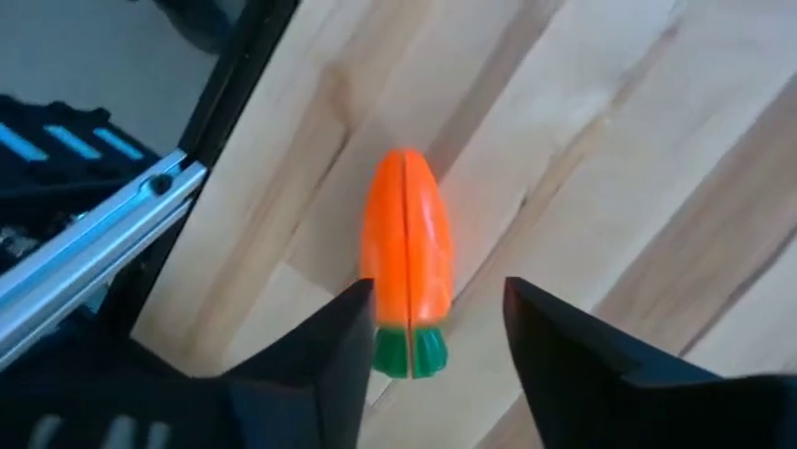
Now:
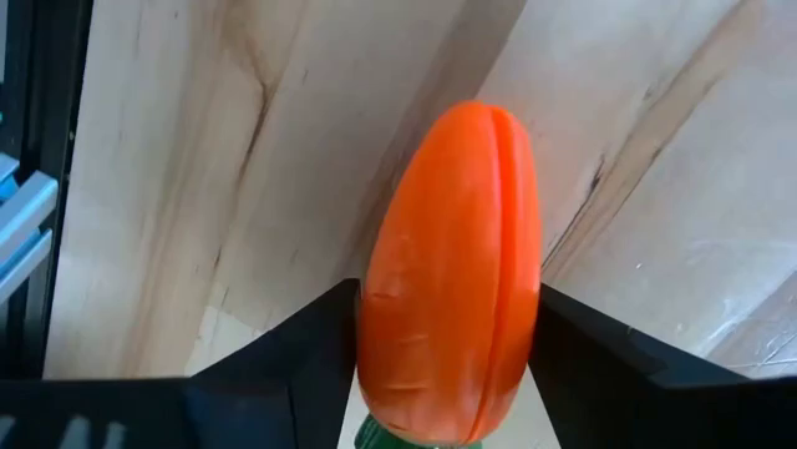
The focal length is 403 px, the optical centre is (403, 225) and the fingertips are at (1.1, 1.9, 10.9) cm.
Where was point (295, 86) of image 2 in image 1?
[365, 130]
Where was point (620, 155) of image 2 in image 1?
[537, 189]
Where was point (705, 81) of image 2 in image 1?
[578, 154]
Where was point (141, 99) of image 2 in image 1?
[272, 129]
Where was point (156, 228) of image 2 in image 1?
[259, 205]
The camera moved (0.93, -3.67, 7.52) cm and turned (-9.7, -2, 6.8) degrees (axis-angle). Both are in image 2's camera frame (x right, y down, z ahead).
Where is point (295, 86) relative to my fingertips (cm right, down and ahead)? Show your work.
Same point in image 1: (365, 130)
Lens distortion: small
Without the rotation = (365, 130) rotated by (9.7, 2, -6.8) degrees = (362, 60)
Disparity in x = 362 − 295 = 67 px
Pixels from centre = 362 − 403 = -41 px
Depth = (focal length × move right − pixels from centre × move ahead) / disparity = (403 × 0.93 − (-41) × 7.52) / 67 = (374.79 − (-308.32)) / 67 = 683.11 / 67 = 10.2 cm
Right of the camera = (x − centre x) × depth / focal length = (295 − 403) × 10.2 / 403 = -2.7 cm
Down from the camera = (y − centre y) × depth / focal length = (86 − 225) × 10.2 / 403 = -3.5 cm
From the fingertips = (right, down, depth) − fingertips = (-2.7, -3.5, 10.2) − (1.1, 1.9, 10.9) = (-3.8, -5.4, -0.7) cm
Between the fingers? no
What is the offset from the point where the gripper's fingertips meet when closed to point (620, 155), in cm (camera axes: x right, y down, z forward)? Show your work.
Same point in image 1: (537, 189)
Lens distortion: small
Without the rotation = (537, 189) rotated by (9.7, 2, -6.8) degrees = (548, 100)
Disparity in x = 548 − 620 = -72 px
Pixels from centre = 548 − 403 = 145 px
Depth = (focal length × move right − pixels from centre × move ahead) / disparity = (403 × 0.93 − 145 × 7.52) / (-72) = (374.79 − 1090.4) / (-72) = -715.61 / (-72) = 9.9 cm
Right of the camera = (x − centre x) × depth / focal length = (620 − 403) × 9.9 / 403 = 5.3 cm
Down from the camera = (y − centre y) × depth / focal length = (155 − 225) × 9.9 / 403 = -1.7 cm
From the fingertips = (right, down, depth) − fingertips = (5.3, -1.7, 9.9) − (1.1, 1.9, 10.9) = (4.2, -3.6, -1.0) cm
Between the fingers? no
